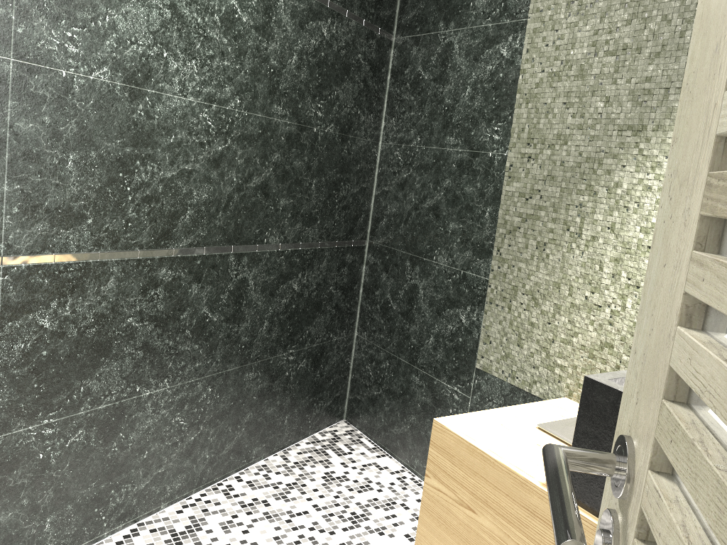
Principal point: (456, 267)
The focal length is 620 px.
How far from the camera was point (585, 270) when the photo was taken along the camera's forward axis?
2321mm

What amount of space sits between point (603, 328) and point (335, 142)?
5.38ft

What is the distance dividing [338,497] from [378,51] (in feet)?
7.32

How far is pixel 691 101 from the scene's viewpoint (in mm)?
593

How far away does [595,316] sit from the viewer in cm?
228

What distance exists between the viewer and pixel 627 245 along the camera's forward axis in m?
2.18

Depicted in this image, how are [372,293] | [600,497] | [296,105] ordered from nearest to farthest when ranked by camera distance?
1. [600,497]
2. [296,105]
3. [372,293]

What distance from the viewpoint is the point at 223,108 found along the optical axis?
2.39 meters

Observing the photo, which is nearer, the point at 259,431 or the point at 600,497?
the point at 600,497

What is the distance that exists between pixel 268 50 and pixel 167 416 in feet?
5.00

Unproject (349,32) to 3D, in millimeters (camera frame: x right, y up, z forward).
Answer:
(-518, 1145, 3013)

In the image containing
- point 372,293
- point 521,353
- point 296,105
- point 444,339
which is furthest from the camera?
point 372,293

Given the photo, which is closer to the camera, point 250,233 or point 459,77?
point 250,233

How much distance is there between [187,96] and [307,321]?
1290 millimetres

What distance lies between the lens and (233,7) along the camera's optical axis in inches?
92.3

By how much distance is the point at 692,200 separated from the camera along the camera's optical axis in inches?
21.3

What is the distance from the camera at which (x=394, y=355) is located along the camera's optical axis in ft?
10.8

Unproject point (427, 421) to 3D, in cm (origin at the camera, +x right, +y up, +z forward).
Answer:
(-15, -75, 305)

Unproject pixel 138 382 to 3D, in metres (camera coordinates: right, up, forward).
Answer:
(-1.17, -0.42, 2.28)

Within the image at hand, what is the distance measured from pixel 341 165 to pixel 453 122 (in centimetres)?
63

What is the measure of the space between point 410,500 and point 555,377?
99 centimetres

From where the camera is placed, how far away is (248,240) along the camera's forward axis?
2658 millimetres

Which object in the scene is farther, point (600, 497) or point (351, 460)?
point (351, 460)
